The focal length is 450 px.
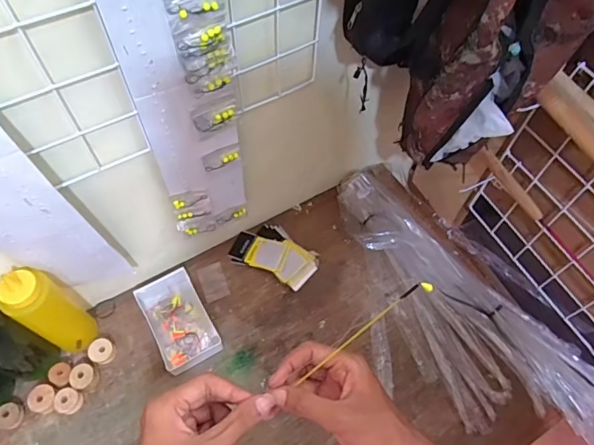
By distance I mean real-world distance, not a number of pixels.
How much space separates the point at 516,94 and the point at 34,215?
508 millimetres

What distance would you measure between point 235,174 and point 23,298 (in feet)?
0.947

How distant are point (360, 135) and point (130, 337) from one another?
0.480 m

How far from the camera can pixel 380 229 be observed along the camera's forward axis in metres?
0.744

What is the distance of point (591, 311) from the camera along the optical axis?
0.652 m

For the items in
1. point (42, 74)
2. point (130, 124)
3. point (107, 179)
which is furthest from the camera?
point (107, 179)

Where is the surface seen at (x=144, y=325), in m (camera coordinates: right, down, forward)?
(-0.233, 0.158, 0.687)

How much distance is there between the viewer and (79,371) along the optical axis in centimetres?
62.7

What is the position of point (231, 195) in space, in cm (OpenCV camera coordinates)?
(-9.0, -3.7, 61.9)

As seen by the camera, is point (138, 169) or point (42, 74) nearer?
point (42, 74)

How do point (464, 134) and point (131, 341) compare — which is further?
point (131, 341)

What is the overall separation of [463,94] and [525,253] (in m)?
0.368

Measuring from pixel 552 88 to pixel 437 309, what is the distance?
34.3 cm

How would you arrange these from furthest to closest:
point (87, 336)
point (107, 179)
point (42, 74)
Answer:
point (87, 336)
point (107, 179)
point (42, 74)

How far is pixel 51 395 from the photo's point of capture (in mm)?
610

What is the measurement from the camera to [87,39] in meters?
0.378

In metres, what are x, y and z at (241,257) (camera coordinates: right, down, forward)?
(-0.091, 0.058, 0.739)

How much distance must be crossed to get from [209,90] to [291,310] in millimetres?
381

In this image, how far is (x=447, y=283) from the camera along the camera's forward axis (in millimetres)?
691

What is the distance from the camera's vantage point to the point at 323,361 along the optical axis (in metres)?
0.390

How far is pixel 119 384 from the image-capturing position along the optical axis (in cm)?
64.4

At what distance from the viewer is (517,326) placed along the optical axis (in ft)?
2.156

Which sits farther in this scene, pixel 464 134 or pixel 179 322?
pixel 179 322
